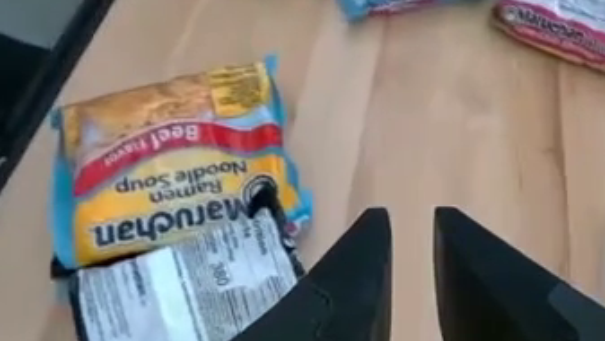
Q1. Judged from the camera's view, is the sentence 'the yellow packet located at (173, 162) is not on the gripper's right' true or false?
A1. true

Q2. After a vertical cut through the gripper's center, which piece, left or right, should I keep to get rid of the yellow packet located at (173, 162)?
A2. right

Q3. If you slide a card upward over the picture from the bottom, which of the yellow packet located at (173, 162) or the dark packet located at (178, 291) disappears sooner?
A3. the dark packet

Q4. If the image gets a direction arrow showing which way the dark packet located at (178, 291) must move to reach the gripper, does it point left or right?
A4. right

